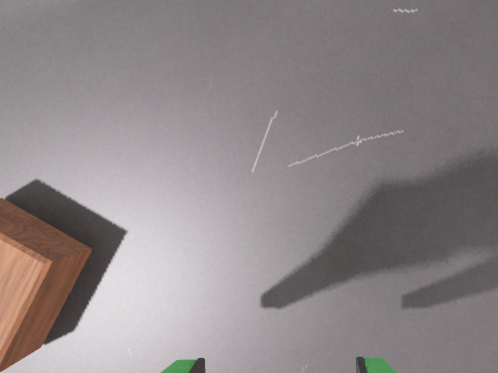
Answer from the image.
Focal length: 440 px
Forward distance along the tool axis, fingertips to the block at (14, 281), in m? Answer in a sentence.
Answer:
To be level with the block at (14, 281), the gripper must still advance 0.011 m.
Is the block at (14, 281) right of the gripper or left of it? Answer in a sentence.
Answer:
With the gripper as reference, the block at (14, 281) sits to the left.
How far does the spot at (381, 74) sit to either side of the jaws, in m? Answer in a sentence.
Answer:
The side offset from the fingertips to the spot at (381, 74) works out to 0.036 m right.
